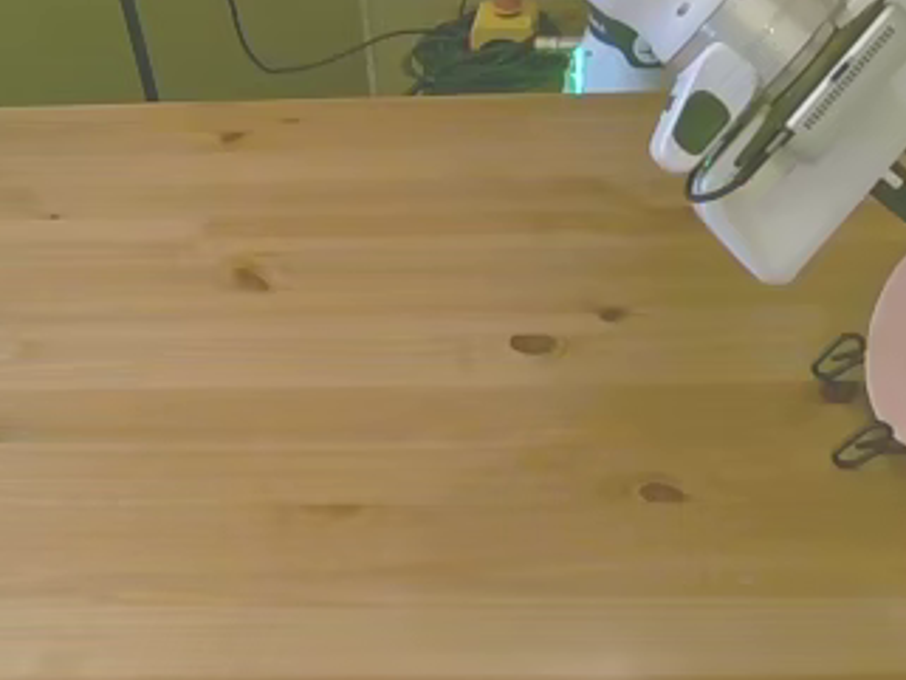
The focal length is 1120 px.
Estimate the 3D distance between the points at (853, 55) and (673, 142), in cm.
10.6
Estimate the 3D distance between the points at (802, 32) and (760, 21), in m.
0.022
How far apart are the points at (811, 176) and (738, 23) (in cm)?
9.2
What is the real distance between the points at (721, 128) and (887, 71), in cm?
9.3
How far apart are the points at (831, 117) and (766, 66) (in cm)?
5.3
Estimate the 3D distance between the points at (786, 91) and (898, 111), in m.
0.061
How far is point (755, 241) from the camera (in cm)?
58.7
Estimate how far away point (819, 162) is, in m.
0.583
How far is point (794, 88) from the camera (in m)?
0.573
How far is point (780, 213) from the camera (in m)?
0.586
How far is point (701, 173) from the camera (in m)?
0.583
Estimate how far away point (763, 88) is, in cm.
56.4
